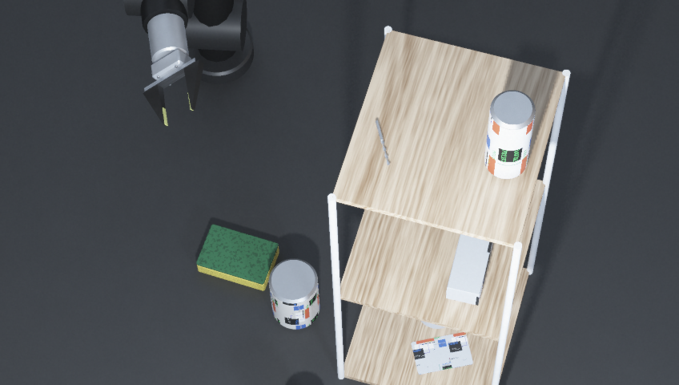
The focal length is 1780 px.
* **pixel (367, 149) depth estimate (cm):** 221
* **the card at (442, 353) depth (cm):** 273
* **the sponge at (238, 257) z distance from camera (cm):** 279
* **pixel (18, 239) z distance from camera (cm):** 284
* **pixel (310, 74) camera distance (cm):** 297
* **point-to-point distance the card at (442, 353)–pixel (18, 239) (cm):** 70
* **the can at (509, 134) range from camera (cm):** 208
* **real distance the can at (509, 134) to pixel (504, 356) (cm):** 72
